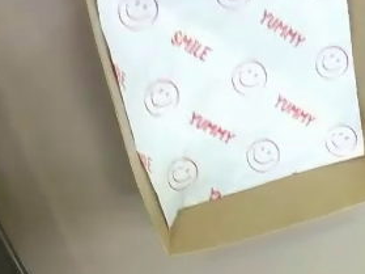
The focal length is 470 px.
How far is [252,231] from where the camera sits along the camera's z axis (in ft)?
0.769

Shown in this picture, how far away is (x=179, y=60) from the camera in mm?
225

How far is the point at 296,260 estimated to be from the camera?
282mm

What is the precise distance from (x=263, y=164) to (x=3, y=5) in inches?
6.13

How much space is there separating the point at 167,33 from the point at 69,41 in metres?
0.046

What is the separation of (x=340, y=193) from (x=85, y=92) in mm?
141

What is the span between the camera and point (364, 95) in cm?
23.9

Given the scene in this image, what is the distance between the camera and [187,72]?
229 mm

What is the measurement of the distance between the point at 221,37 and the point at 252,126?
0.050m

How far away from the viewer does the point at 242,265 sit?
27.8 centimetres

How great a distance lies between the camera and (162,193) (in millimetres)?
251

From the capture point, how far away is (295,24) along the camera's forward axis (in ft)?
0.740

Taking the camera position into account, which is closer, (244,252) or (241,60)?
(241,60)

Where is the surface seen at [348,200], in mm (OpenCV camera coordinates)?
(86, 32, 235)

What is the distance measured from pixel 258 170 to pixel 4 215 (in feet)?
0.464

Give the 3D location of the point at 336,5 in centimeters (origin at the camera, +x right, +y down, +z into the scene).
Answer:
(7.6, -6.7, 22.3)

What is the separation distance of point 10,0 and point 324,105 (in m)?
0.166

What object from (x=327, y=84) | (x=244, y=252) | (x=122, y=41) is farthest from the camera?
(x=244, y=252)

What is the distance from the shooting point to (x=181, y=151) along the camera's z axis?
0.244 m

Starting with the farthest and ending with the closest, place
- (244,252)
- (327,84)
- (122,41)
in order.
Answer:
1. (244,252)
2. (327,84)
3. (122,41)

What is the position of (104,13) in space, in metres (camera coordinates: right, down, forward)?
(-0.035, -0.054, 0.203)

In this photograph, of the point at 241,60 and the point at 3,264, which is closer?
the point at 241,60

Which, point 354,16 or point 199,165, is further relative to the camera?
point 199,165
